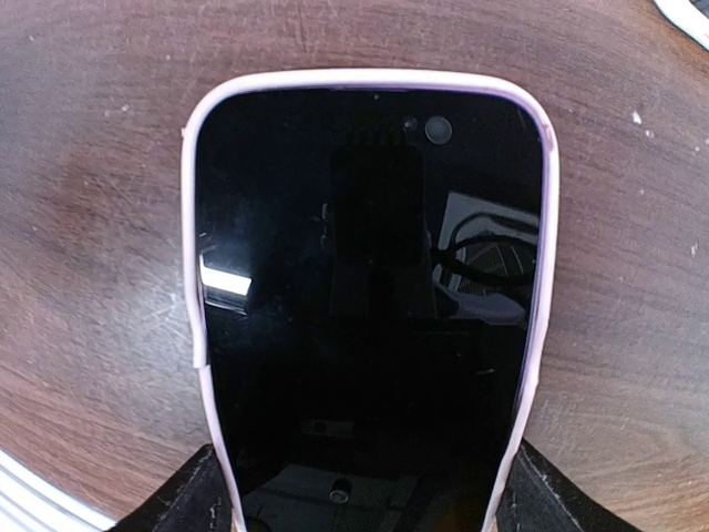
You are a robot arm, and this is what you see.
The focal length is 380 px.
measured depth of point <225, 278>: 8.4cm
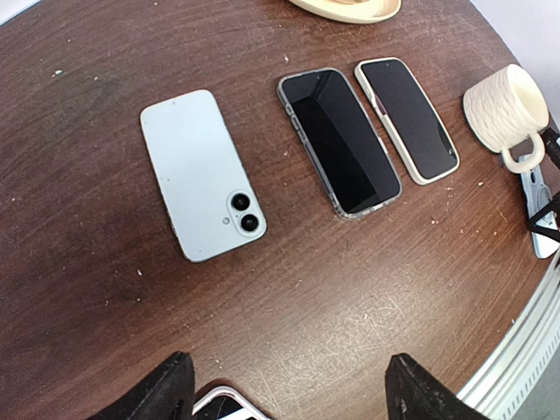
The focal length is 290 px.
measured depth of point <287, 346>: 22.7cm
